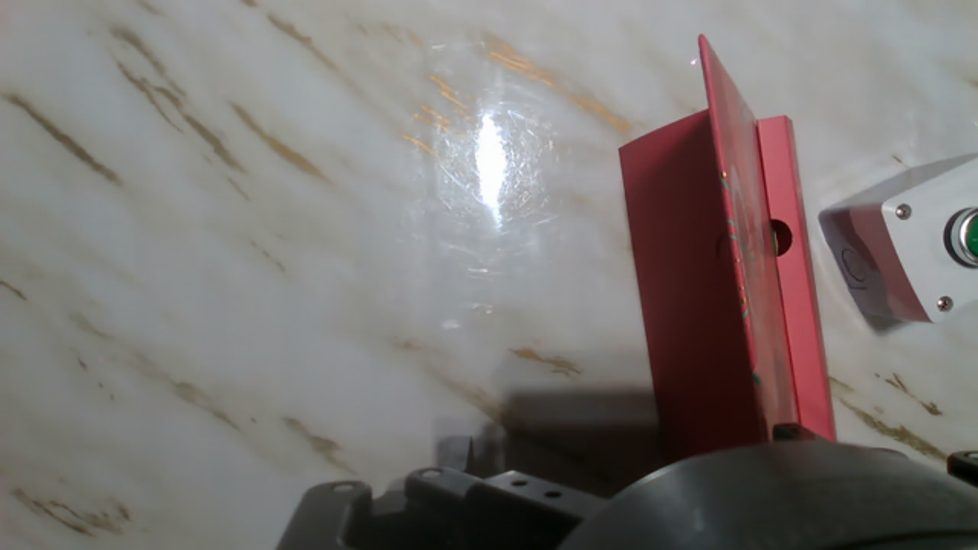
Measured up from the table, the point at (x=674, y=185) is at 5 centimeters.
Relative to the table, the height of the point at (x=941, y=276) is 7 centimeters.
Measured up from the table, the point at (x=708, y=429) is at 4 centimeters.
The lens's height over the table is 43 centimeters.
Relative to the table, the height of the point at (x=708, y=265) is 6 centimeters.
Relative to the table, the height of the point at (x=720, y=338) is 6 centimeters.
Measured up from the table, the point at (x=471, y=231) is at 0 centimeters.
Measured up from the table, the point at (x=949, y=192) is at 7 centimeters.
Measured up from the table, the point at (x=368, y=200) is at 0 centimeters.
